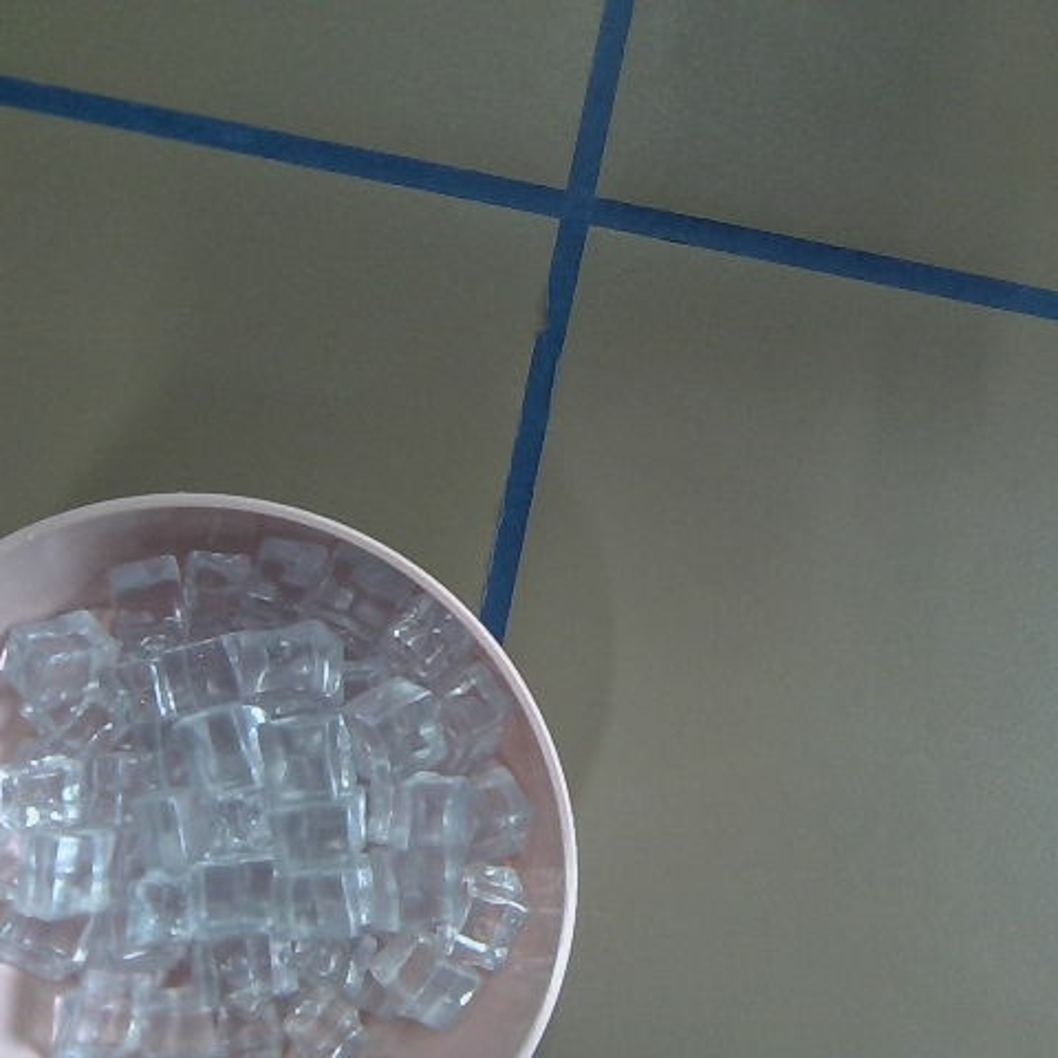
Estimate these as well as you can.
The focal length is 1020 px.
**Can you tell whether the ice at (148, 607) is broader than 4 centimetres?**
no

